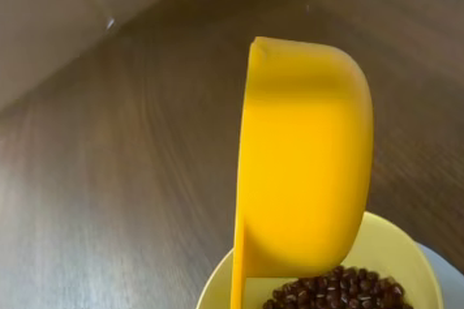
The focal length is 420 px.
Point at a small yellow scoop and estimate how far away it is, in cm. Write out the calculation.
Position in the image: (308, 115)
Opposite edges: (238, 197), (364, 205)
Apparent size = √((364 − 238)² + (205 − 197)²) = 126 px
Actual size ≈ 3.0 cm
Distance from the camera = focal length × actual size / apparent size = 420 × 3.0 / 126 = 10.0 cm
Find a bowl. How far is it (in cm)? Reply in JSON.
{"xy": [386, 253], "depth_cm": 21.7}
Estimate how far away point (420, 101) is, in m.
0.359
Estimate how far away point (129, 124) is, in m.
0.570
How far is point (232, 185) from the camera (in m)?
0.401
